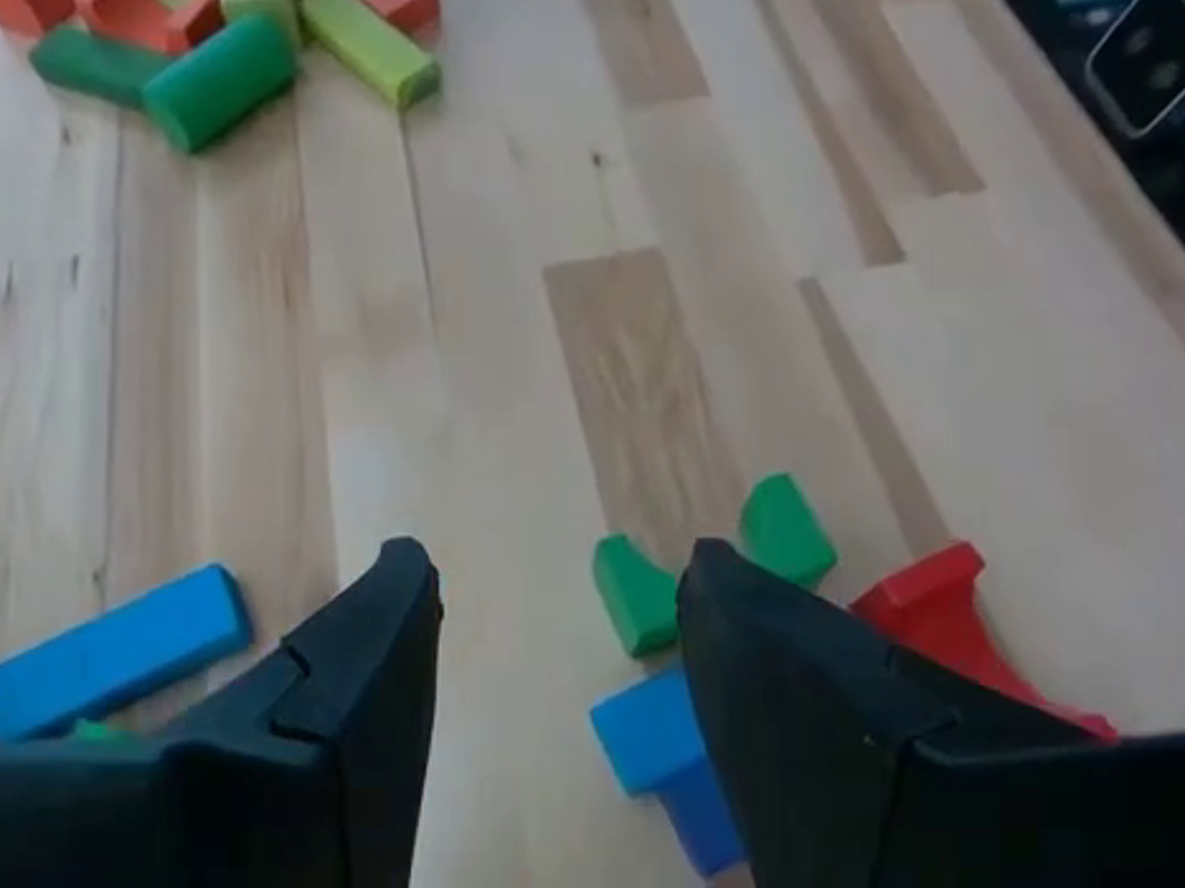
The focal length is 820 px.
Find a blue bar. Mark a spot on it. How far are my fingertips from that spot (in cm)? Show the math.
Where the fingertips would meet: at (556, 582), depth ≈ 11.0 cm
Blue bar: at (117, 655), depth ≈ 24.1 cm
Forward = object depth - fingertip depth = 24.1 - 11.0 = 13.1 cm
Right of the fingertips ≈ -11.7 cm
Down from the fingertips ≈ 4.5 cm
Distance = √(forward² + right² + down²) = √(13.1² + (-11.7)² + 4.5²) = 18.1 cm
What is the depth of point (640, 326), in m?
0.298
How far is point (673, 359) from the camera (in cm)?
29.1
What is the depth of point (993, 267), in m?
0.300
